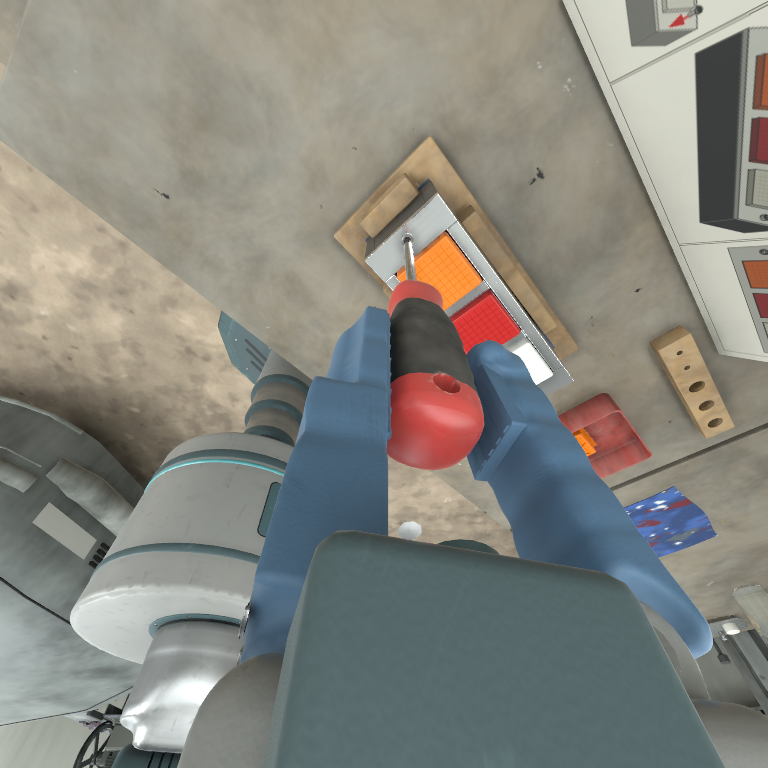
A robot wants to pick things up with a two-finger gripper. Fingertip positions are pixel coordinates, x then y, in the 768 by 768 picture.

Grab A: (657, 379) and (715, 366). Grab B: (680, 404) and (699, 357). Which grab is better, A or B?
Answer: A

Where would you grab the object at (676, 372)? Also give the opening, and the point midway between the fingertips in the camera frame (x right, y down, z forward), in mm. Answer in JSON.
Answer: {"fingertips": [[666, 396], [717, 371]], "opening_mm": 55, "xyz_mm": [360, 0, 430]}

